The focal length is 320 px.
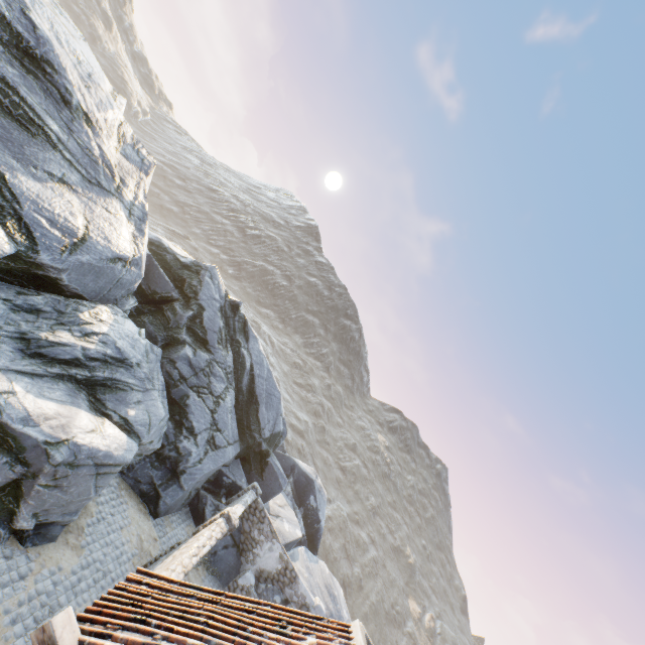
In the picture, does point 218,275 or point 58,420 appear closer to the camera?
point 58,420

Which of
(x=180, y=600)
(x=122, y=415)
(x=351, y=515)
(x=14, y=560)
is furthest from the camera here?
(x=351, y=515)

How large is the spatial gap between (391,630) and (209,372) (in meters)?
50.6

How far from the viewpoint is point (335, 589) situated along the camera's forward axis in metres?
22.5

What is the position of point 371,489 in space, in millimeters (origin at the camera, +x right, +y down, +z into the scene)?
(10458, 35686, 69000)

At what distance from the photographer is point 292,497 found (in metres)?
24.6

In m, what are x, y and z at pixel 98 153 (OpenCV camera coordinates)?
(-8.21, -6.18, 11.81)

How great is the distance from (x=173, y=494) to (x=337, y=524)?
40190mm

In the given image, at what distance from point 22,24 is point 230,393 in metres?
15.5

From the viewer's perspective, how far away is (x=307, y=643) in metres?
5.25

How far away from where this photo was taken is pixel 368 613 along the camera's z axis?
40.7m

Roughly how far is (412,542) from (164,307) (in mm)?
81973

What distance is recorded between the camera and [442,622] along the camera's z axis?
60812mm

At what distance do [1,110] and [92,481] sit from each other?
410 inches

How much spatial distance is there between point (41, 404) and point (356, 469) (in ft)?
220

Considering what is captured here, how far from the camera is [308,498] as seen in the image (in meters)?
25.8

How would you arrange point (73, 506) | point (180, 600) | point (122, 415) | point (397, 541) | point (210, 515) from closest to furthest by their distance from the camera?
point (180, 600) < point (73, 506) < point (122, 415) < point (210, 515) < point (397, 541)

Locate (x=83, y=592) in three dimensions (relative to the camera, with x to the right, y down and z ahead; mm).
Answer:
(-6239, 7027, 8406)

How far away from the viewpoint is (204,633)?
489 cm

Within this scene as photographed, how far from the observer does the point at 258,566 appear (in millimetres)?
16219

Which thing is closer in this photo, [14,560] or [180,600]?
[180,600]

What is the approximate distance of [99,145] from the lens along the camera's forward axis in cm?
1191

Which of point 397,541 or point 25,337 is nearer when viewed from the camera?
point 25,337
